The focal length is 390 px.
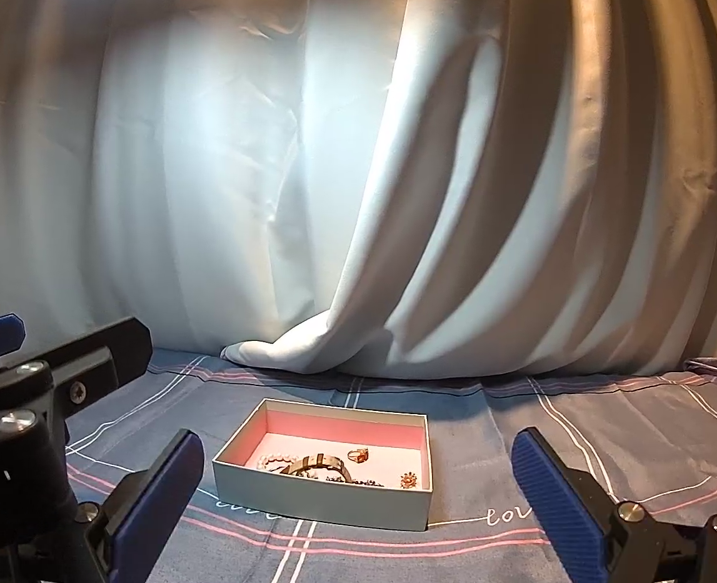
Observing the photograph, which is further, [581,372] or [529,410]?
[581,372]

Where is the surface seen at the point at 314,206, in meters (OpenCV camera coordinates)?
(-0.063, -0.123, 0.545)

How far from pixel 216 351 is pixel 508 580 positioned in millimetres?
647

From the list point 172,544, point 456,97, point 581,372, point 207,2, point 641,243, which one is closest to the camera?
point 172,544

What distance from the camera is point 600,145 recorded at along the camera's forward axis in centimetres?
43.9

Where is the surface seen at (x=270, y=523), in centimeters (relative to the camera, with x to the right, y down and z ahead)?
(-7.9, 20.5, 29.3)

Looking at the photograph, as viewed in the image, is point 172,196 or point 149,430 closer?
point 149,430

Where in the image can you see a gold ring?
(359, 455)

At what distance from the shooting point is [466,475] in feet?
1.203

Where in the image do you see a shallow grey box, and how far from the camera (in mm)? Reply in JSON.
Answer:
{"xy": [320, 502], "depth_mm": 297}

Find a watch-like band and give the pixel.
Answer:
(315,463)

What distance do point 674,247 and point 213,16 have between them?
86.0 centimetres

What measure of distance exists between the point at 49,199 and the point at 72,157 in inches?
3.67

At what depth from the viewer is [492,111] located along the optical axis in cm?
40.9

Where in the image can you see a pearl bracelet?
(277, 459)

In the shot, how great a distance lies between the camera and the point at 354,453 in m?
0.420

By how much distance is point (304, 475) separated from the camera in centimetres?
33.0

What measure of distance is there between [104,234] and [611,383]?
0.943 meters

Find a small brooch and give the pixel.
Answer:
[408,480]

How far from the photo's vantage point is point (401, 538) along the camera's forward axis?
0.280 m

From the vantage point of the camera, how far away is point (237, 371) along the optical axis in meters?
0.645

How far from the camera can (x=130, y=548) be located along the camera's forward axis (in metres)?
0.057
